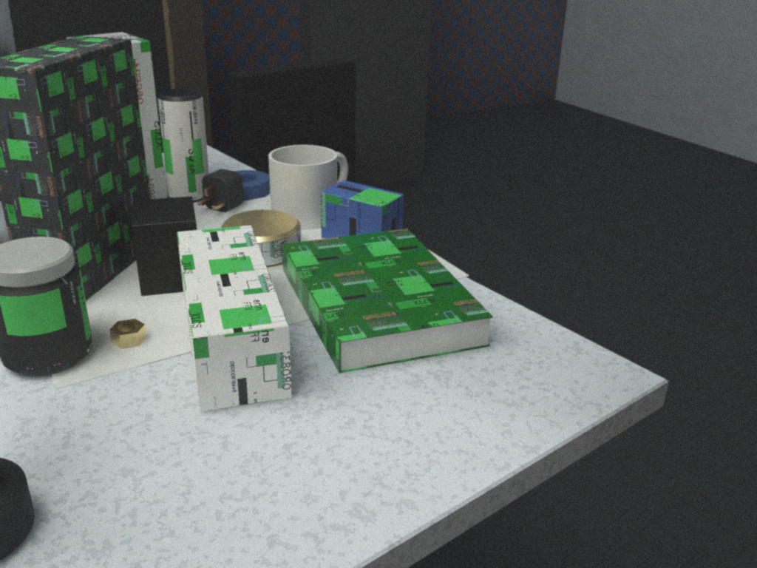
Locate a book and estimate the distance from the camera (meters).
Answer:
(382, 299), 0.679 meters

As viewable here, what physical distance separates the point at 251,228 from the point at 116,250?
151 millimetres

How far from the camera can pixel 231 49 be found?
3.495 meters

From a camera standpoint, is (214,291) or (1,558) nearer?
(1,558)

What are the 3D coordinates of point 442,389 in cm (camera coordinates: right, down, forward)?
(5.1, 8.4, 61.2)

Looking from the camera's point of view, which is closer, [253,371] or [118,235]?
[253,371]

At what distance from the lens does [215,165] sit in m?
1.101

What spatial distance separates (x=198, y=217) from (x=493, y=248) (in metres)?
1.843

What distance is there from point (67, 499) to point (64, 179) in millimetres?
301

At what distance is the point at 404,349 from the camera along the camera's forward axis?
0.642 metres

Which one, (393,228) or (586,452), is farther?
(393,228)

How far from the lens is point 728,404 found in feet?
6.096

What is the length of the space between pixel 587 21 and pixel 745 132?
1167 millimetres

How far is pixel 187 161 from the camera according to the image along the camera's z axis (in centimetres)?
93.8

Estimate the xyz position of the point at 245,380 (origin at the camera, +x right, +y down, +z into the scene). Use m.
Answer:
(-0.101, 0.073, 0.576)

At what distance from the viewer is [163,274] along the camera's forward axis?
0.734m

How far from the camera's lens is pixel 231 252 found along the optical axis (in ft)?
2.220

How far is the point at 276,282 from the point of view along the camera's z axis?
772mm

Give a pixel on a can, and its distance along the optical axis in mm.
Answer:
(183,141), 926 mm
